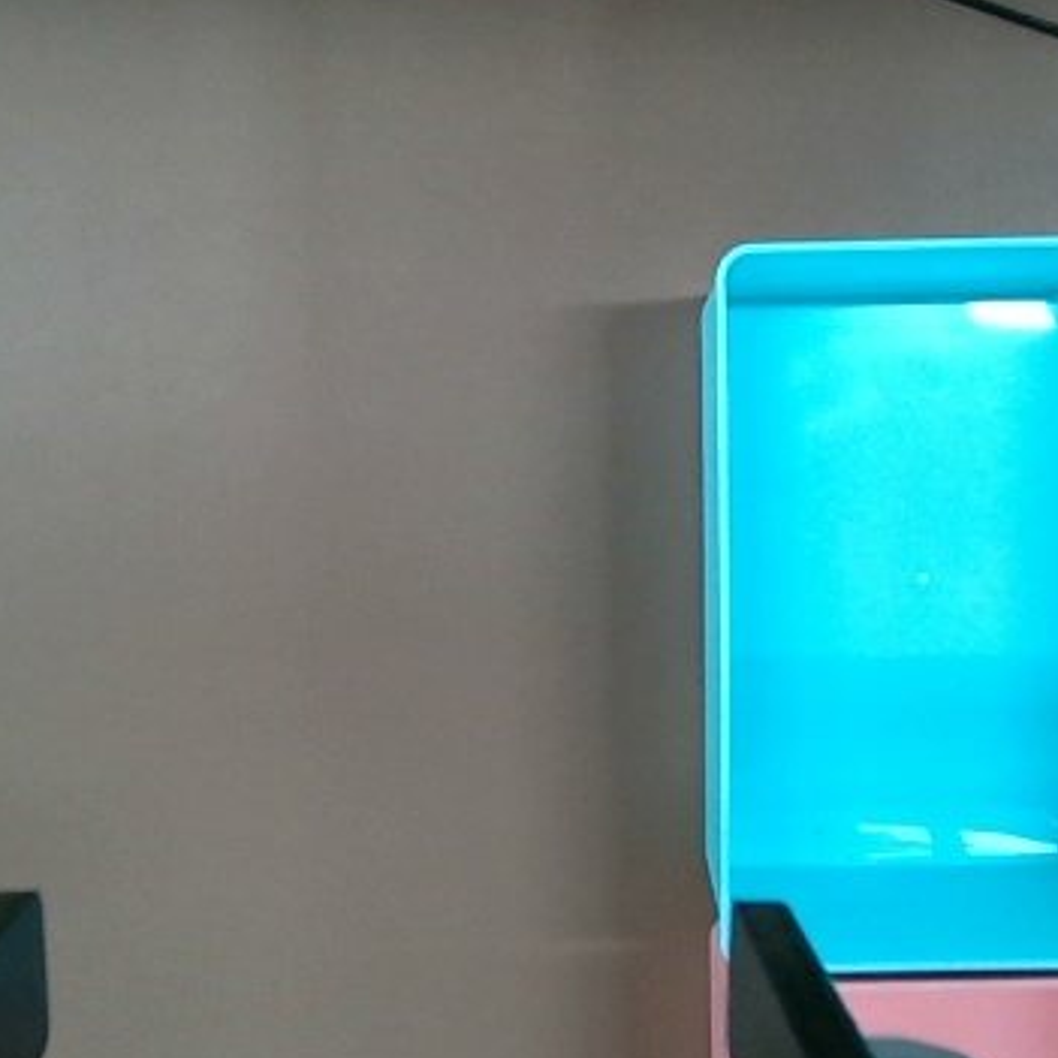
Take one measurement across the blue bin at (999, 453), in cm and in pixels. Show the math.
Actual size ≈ 32.3 cm
Opposite edges: (996, 239), (996, 969)
Size in the image = 969 - 239 = 730 px
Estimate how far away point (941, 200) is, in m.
0.593
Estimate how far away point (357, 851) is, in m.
0.622
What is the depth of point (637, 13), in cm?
59.3
